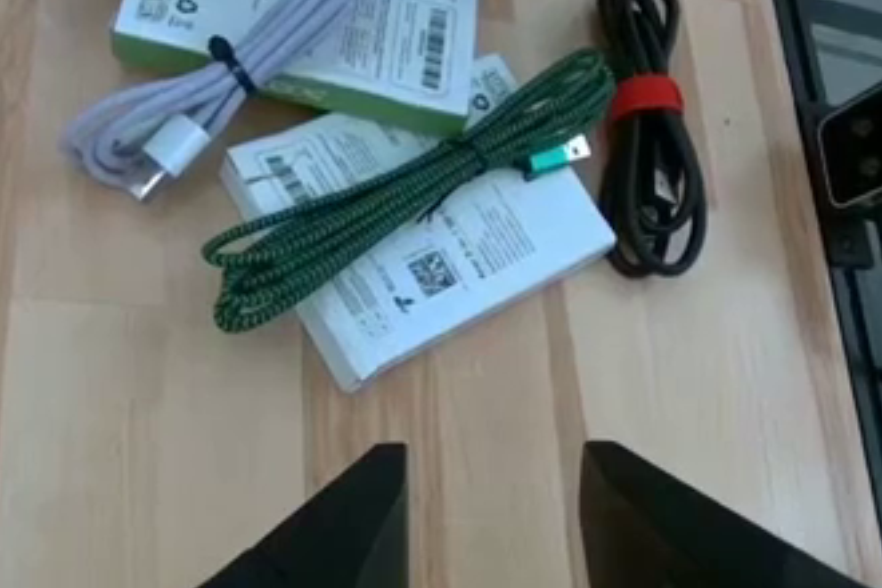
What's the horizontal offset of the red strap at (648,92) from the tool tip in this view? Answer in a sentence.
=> The sideways correction needed to align the end effector with the red strap at (648,92) is 74 millimeters right.
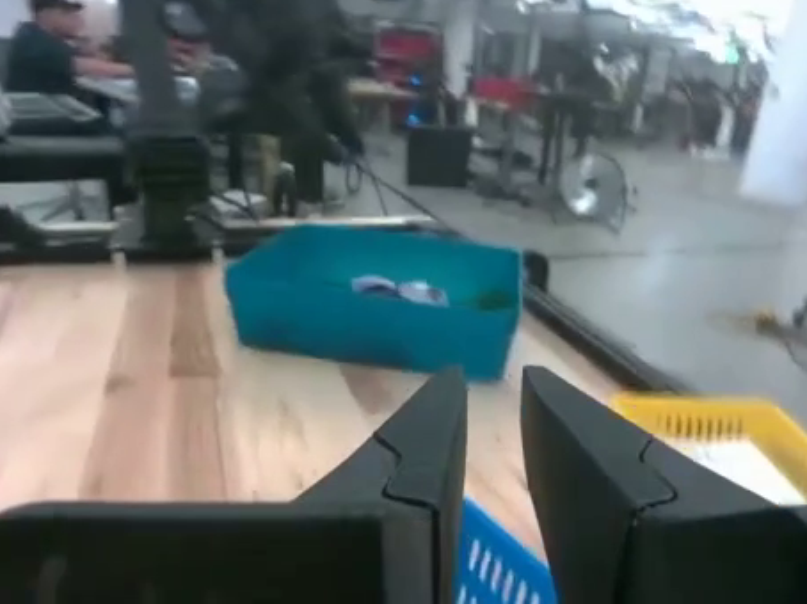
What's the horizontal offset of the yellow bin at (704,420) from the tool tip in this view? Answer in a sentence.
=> The sideways correction needed to align the end effector with the yellow bin at (704,420) is 159 millimeters right.
